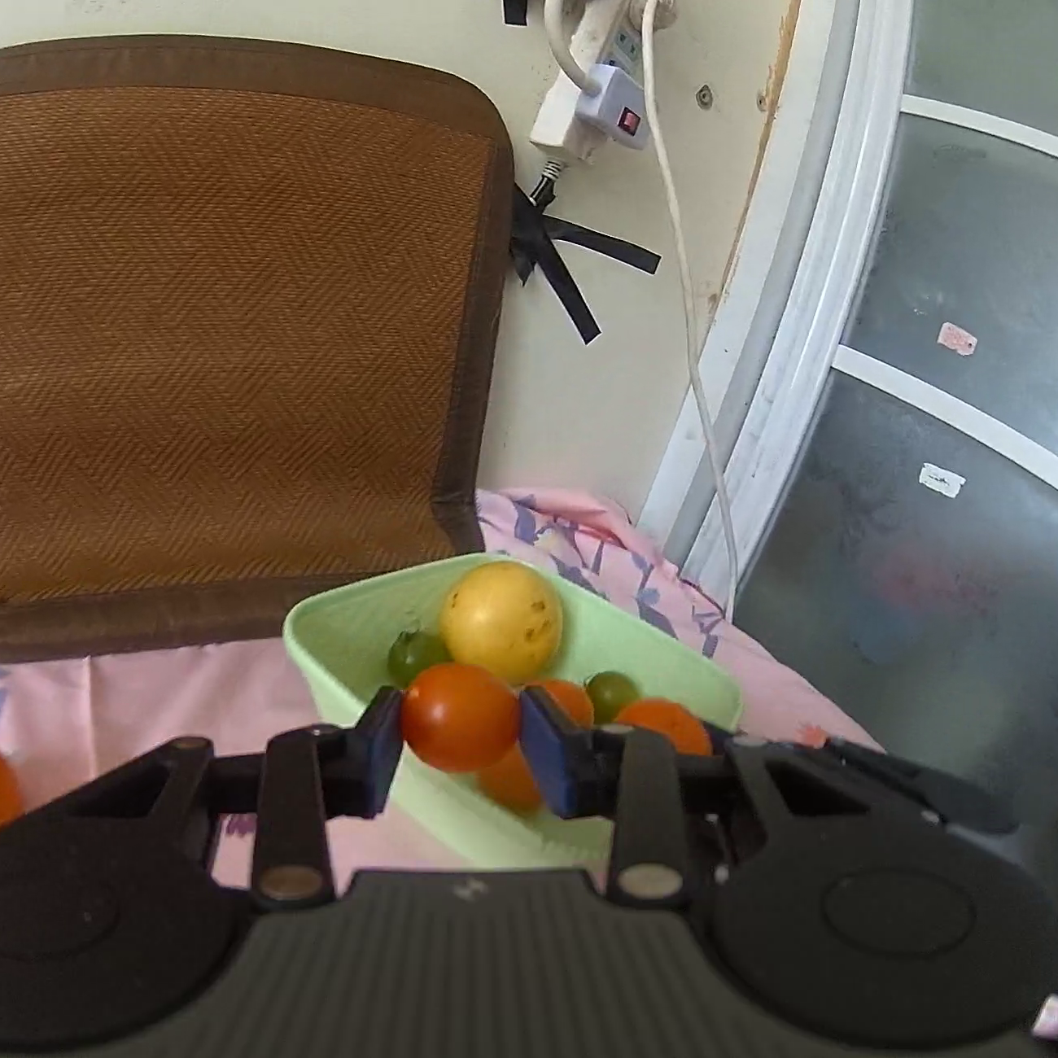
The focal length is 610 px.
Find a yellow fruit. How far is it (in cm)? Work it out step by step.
Location: (500, 623)
Endpoints: (446, 594), (562, 644)
Apparent span = √((562 − 446)² + (644 − 594)²) = 126 px
Real span ≈ 6.6 cm
Depth = focal length × real span / apparent span = 610 × 6.6 / 126 = 32.0 cm
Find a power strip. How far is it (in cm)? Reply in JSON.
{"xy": [565, 120], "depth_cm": 31.7}
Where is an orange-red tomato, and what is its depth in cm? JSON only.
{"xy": [460, 717], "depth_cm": 14.5}
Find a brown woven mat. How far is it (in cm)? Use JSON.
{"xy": [212, 343], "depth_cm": 30.4}
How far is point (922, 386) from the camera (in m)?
0.390
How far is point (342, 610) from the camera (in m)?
0.275
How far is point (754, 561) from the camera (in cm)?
55.5
